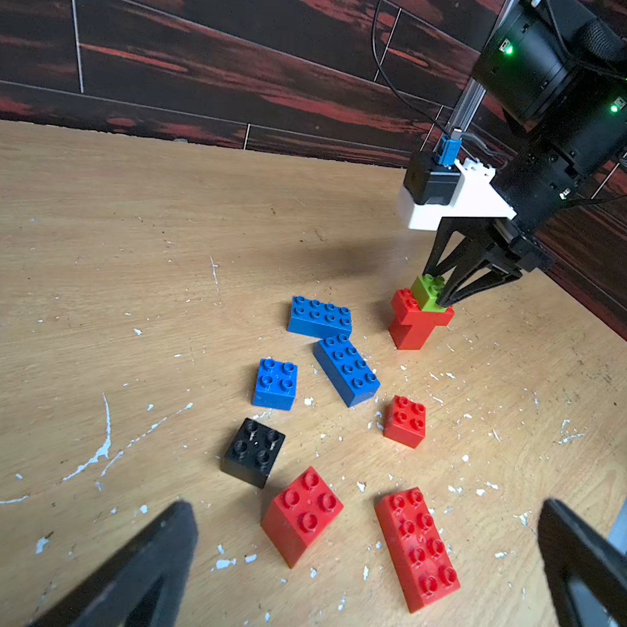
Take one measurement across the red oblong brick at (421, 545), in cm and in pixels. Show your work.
Physical size ≈ 3.5 cm
Opposite edges: (391, 557), (440, 539)
Size in the image = √((440 - 391)² + (557 - 539)²) = 52 px
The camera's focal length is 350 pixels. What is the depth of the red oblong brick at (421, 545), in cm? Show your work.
Distance = focal length × physical size / size in the image = 350 × 3.5 / 52 = 23.6 cm
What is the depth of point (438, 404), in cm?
35.9
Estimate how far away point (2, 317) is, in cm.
25.3
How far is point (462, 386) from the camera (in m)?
0.39
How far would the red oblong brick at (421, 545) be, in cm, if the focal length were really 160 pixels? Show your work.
Distance = focal length × physical size / size in the image = 160 × 3.5 / 52 = 10.8 cm
